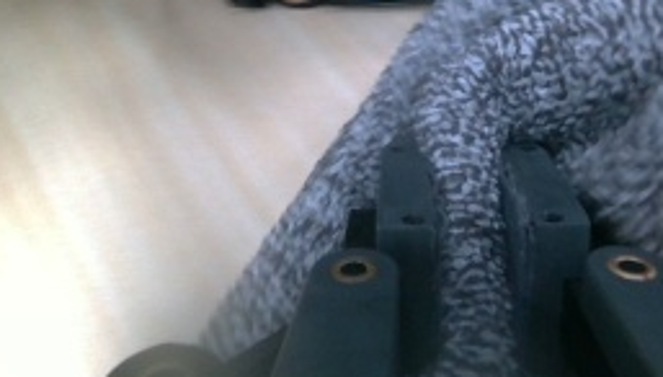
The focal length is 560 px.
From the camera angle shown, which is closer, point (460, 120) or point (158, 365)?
point (158, 365)

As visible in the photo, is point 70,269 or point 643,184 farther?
point 70,269

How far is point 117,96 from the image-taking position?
169 millimetres

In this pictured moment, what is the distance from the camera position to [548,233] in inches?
2.75

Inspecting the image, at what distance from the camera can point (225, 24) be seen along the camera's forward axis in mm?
166

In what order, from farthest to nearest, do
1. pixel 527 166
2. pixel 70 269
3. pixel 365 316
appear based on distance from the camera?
1. pixel 70 269
2. pixel 527 166
3. pixel 365 316

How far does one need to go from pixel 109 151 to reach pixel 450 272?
116 millimetres

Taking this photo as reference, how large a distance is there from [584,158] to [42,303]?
5.35 inches

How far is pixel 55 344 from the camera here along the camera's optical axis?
0.149 m

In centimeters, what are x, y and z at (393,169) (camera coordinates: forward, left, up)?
(8.8, -1.0, 0.3)

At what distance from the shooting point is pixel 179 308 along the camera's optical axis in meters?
0.141

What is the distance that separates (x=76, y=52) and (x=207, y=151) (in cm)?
6.1

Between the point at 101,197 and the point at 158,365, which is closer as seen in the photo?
the point at 158,365

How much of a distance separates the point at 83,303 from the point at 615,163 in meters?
0.129

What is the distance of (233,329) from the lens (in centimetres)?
9.4

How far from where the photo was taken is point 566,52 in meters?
0.081

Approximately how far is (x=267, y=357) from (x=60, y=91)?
138 mm

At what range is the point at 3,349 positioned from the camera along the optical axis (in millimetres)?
153

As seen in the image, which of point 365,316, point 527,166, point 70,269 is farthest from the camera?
point 70,269

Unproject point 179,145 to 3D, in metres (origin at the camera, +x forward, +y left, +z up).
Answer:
(0.157, 0.040, 0.012)

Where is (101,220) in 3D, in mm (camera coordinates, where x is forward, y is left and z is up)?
(157, 59, -8)

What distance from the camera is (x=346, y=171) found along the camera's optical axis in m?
0.098

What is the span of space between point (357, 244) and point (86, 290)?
0.095 meters
